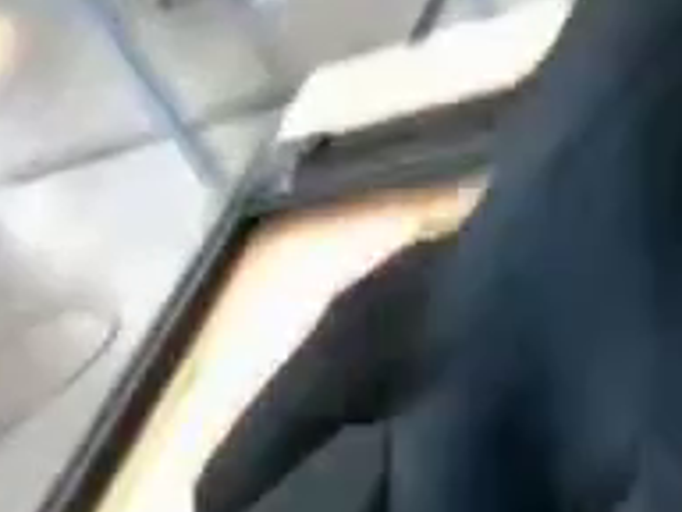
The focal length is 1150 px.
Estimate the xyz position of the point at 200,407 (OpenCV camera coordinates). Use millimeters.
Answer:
(-75, 82, 626)

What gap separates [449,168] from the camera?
2.149 ft

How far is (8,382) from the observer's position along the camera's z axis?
2.789 meters

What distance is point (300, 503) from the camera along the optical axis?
85mm

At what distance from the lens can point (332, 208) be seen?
2.359ft

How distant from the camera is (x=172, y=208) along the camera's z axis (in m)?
3.114

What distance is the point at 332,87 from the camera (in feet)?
2.732

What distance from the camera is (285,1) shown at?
369.1 cm

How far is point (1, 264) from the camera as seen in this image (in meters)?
3.348

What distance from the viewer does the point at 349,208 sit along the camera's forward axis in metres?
0.709

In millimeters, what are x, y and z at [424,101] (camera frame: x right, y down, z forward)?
(54, -98, 735)
